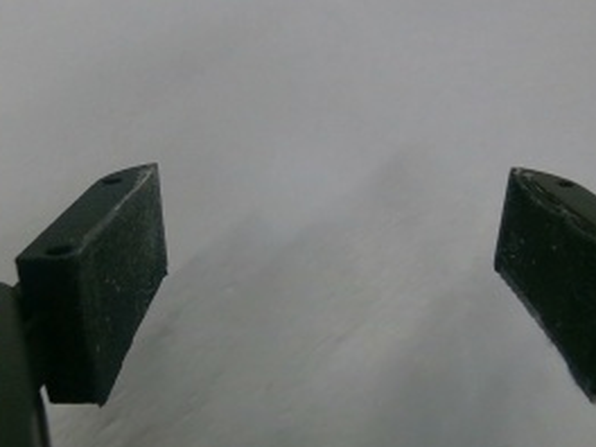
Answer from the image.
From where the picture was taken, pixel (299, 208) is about 13.8 centimeters away.
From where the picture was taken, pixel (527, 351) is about 12.9 centimeters away.
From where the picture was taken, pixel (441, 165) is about 14.7 centimeters away.
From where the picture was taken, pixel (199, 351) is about 12.3 centimeters away.
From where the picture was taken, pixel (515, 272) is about 10.2 centimeters away.
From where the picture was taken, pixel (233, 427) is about 11.7 centimeters away.
